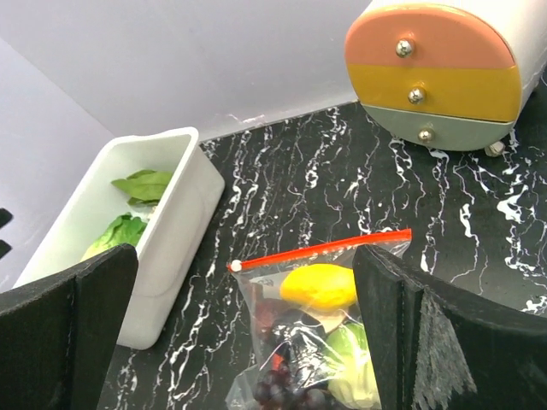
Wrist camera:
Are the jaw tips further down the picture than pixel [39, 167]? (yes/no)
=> Yes.
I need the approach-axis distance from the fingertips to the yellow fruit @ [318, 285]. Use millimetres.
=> Projected onto the approach axis, the distance from the fingertips to the yellow fruit @ [318, 285] comes to 143 mm.
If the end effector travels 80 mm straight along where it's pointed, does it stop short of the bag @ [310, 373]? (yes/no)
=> No.
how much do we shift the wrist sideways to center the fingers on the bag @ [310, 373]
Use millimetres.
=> The lateral offset of the bag @ [310, 373] from the gripper fingertips is 60 mm to the right.
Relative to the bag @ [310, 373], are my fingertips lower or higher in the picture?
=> In the picture, the fingertips appear higher than the bag @ [310, 373].
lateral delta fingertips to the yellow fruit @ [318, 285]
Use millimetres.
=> The side-to-side move that centers the gripper on the yellow fruit @ [318, 285] is 79 mm to the right.
